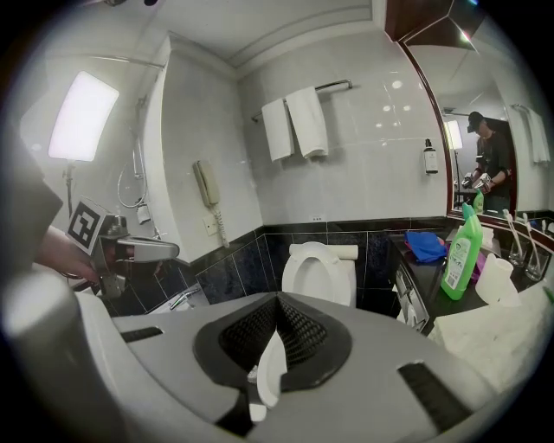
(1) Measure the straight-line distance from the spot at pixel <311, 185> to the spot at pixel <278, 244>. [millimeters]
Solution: About 475 millimeters, straight-line.
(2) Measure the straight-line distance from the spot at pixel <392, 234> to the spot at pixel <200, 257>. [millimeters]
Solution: About 982 millimeters, straight-line.
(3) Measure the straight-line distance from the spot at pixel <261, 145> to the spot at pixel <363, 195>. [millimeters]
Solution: About 691 millimeters, straight-line.
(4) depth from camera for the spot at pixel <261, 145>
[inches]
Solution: Depth: 31.2 inches.
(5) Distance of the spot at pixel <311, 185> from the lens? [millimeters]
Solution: I'd say 724 millimeters.
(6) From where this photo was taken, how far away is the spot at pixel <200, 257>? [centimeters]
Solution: It's roughly 54.3 centimeters from the lens.
